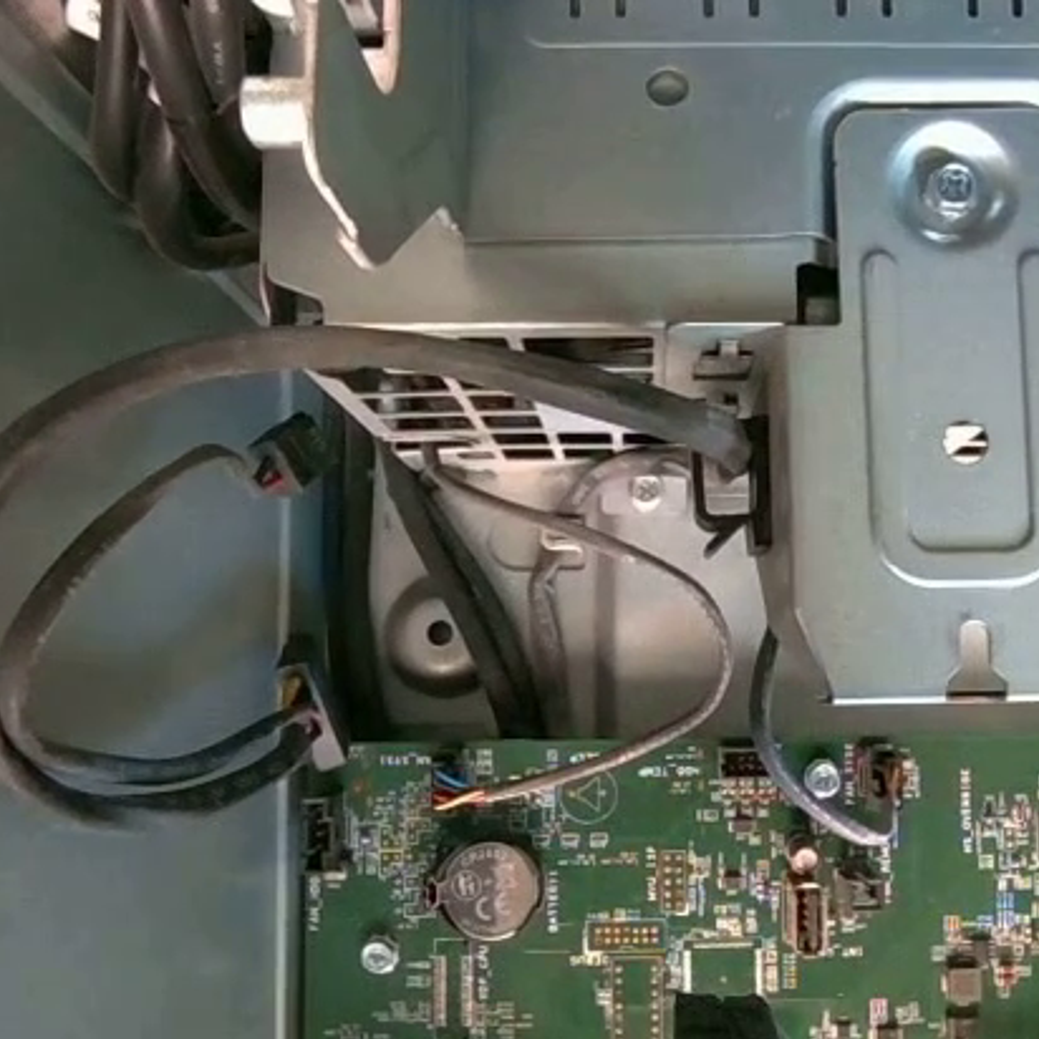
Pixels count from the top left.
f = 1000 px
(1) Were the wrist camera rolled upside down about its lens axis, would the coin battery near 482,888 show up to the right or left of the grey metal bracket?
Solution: right
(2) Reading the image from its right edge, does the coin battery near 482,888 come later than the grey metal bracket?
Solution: yes
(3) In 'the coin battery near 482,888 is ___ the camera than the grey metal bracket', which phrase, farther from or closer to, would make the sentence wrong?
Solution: closer to
